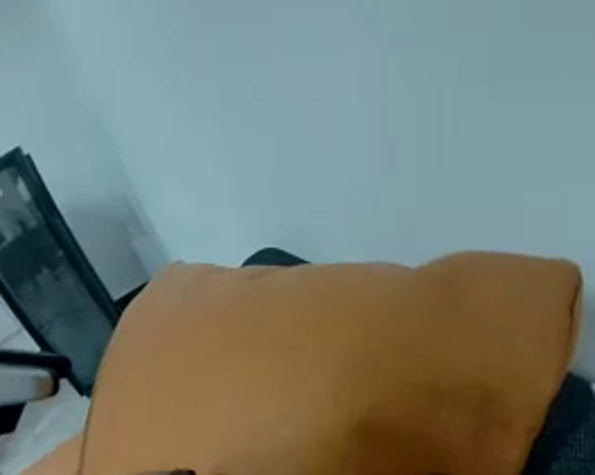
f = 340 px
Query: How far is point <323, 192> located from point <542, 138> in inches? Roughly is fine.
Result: 7
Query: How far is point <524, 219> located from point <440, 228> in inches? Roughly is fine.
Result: 2
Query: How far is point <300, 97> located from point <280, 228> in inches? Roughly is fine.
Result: 6
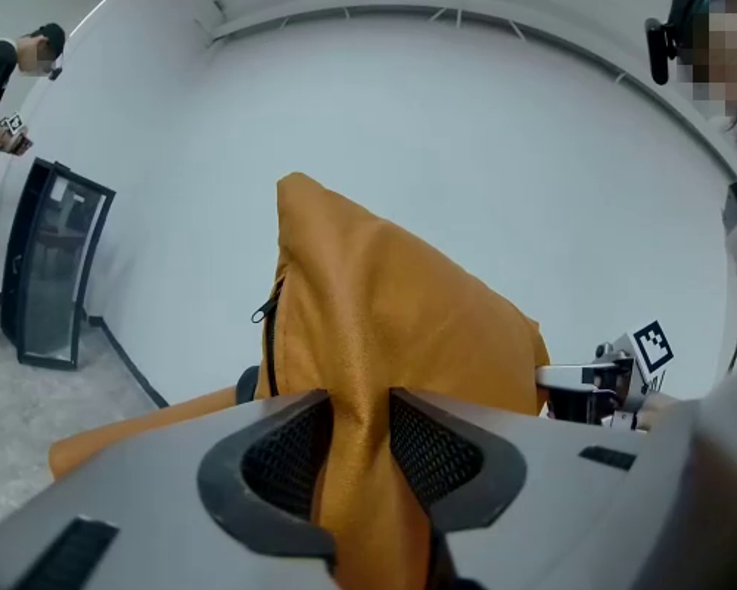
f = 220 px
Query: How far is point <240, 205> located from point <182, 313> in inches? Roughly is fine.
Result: 24
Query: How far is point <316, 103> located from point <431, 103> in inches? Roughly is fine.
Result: 21
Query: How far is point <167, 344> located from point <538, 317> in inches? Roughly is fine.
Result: 65
